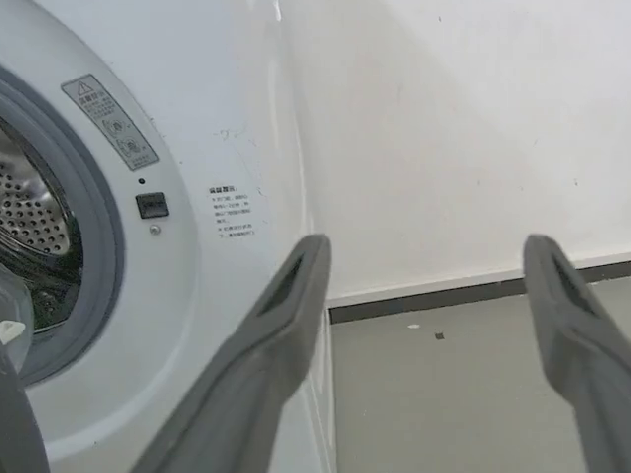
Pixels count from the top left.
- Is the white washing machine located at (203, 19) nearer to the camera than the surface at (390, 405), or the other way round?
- The white washing machine located at (203, 19).
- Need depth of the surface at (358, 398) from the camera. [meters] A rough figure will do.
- 0.86 meters.
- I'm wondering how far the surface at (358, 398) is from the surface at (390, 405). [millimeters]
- 62 millimeters.
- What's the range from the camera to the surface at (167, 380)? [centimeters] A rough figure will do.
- 51 centimeters.
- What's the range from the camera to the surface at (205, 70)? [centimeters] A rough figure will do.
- 38 centimeters.
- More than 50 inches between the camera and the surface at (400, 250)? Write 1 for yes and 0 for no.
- 0
